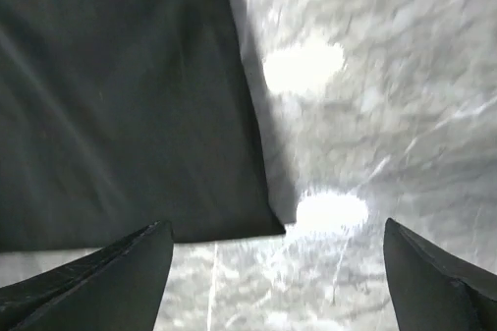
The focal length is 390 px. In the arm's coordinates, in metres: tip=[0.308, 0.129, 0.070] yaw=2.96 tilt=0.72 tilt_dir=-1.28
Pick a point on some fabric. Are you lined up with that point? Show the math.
Fabric: at (112, 125)
Going straight down, the gripper lands at: (322, 192)
Offset right in the picture ≈ -0.135 m
Offset up in the picture ≈ 0.031 m
Picture right, in the arm's axes = (cos(yaw), sin(yaw)) = (cos(2.96), sin(2.96)) = (-0.984, 0.181)
Picture up, in the arm's axes = (-sin(yaw), cos(yaw)) = (-0.181, -0.984)
Move = offset right × picture right + offset up × picture up = -0.135 × (-0.984, 0.181) + 0.031 × (-0.181, -0.984) = (0.127, -0.055) m
New position = tip + move = (0.308, 0.129) + (0.127, -0.055) = (0.435, 0.074) m
Length of the move = √(0.127² + (-0.055)²) = 0.138 m
Lined up (within 0.02 m)? 0.138 ≥ 0.02, so no
